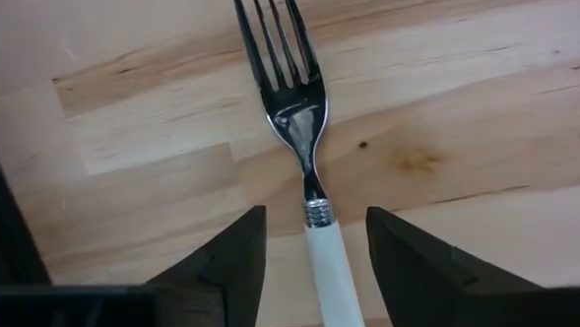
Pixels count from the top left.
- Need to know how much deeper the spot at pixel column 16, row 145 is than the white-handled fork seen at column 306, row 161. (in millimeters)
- 26 millimeters, approximately.
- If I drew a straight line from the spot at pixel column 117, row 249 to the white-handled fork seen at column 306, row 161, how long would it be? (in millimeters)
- About 104 millimeters apart.
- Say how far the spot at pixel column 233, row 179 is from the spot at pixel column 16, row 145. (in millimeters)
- 106 millimeters
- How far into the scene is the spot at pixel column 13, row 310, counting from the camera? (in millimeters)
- Depth: 35 millimeters.
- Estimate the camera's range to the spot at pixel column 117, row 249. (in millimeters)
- Looks like 153 millimeters.
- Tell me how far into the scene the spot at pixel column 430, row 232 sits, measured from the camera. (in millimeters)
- It's 126 millimeters away.
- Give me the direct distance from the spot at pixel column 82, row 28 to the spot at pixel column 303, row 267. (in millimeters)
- roughly 135 millimeters
